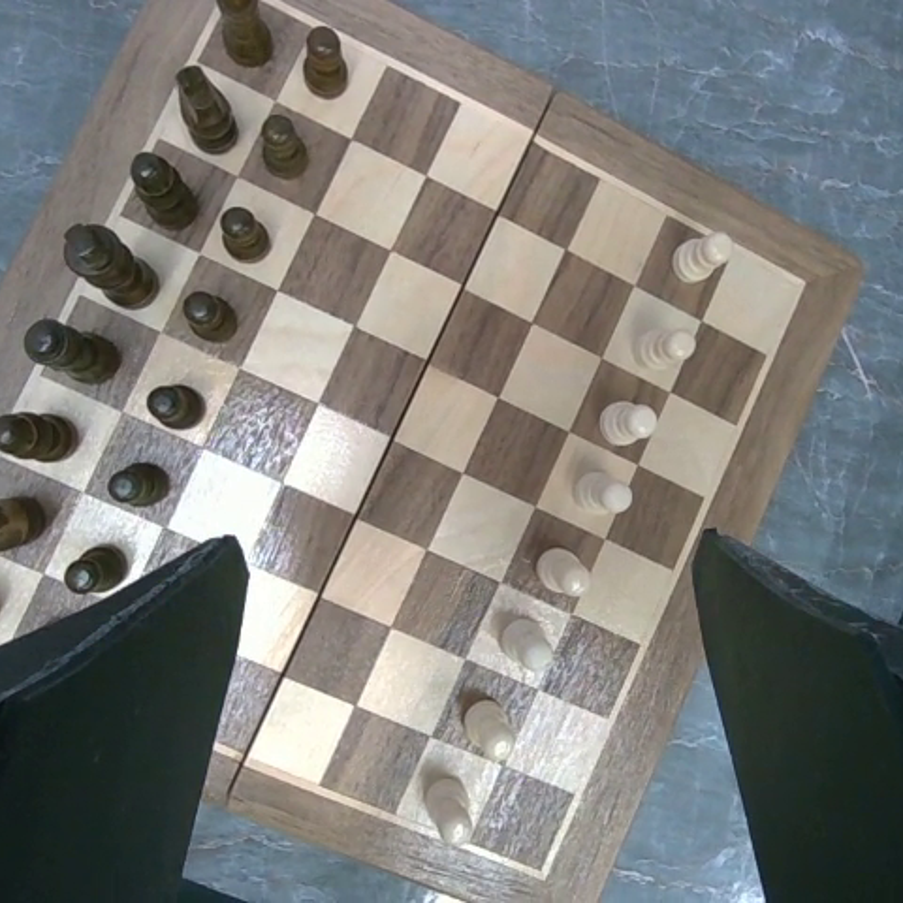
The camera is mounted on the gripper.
(1) Suppose the image is cut down the middle and the two halves trade places. Would the pale pawn located at x=702, y=254 then sit in the left-hand half?
Solution: yes
(2) Should a stitched panorama frame go on the right or left edge to reveal more space on the side of the gripper opposite the pale pawn located at x=702, y=254?
Solution: left
